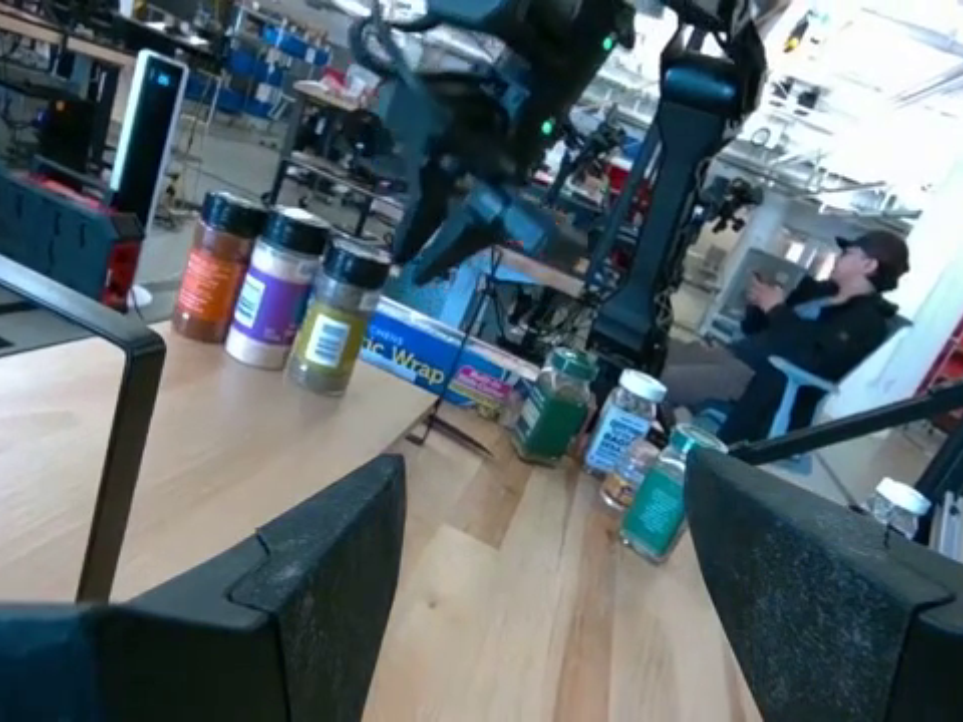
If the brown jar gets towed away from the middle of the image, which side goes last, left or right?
Right

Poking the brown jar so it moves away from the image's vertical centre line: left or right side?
Right

